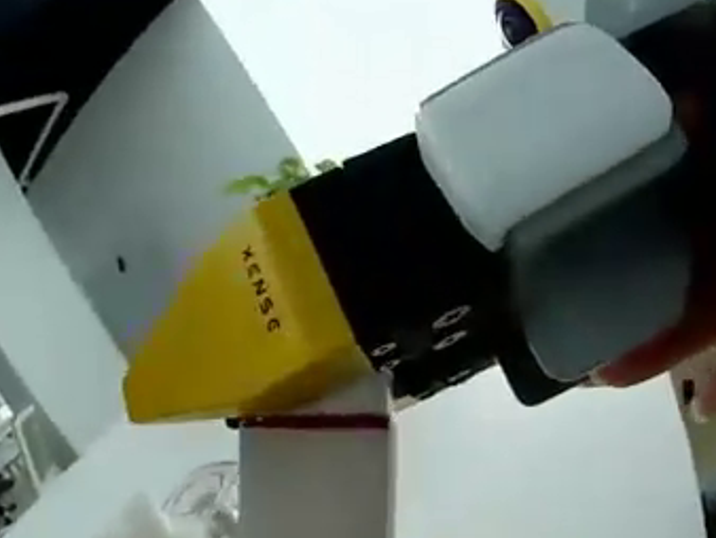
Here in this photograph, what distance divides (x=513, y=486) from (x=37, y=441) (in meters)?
1.975

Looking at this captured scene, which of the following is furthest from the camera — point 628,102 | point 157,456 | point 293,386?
point 157,456

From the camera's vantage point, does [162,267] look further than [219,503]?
Yes

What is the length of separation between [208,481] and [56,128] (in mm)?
3891

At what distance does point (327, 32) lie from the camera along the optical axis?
2.232m

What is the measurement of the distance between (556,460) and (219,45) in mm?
2777

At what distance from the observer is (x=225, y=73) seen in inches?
97.10

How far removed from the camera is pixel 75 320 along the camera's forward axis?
2542 mm

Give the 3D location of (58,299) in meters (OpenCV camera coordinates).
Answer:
(-1.959, 0.127, 2.481)

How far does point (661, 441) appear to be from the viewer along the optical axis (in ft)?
0.809

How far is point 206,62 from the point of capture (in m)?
2.469

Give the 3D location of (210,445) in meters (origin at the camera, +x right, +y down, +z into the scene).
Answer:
(-0.219, 0.262, 0.607)

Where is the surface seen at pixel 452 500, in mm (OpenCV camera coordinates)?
(77, 172, 305)

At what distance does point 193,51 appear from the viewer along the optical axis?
245.6cm

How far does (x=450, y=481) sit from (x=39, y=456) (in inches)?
73.91

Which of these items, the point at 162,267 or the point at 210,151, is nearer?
the point at 210,151

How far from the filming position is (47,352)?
229.2 centimetres

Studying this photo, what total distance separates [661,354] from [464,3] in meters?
2.401

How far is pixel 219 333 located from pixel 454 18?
2.405 metres

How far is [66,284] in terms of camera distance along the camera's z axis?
101.44 inches

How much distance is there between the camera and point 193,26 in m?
2.391

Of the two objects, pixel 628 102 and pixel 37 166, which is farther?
pixel 37 166

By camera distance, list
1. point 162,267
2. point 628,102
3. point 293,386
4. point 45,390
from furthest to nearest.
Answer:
point 162,267
point 45,390
point 293,386
point 628,102
